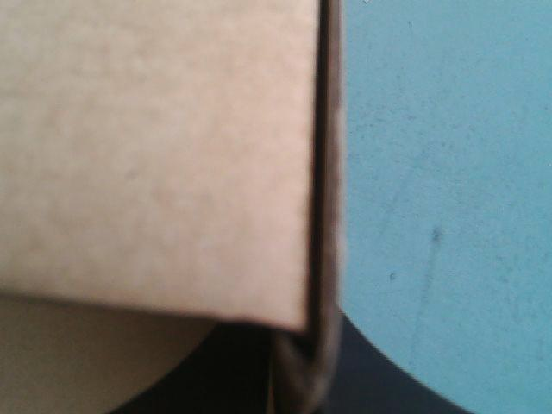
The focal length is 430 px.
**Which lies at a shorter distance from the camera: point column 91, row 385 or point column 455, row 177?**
point column 91, row 385

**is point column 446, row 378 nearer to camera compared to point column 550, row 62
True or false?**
true

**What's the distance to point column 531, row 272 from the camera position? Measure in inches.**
10.1 in

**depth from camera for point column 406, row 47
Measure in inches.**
11.3 in

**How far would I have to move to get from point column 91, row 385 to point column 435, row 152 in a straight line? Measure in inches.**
9.1 in

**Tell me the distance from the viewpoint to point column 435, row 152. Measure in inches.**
10.6 in

